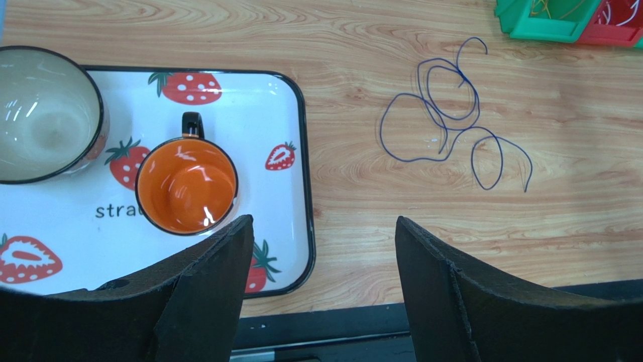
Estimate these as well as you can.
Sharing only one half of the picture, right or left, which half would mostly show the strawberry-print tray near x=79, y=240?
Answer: left
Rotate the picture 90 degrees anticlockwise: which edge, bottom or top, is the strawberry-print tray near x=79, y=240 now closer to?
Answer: bottom
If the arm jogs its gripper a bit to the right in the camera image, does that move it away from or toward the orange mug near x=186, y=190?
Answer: away from
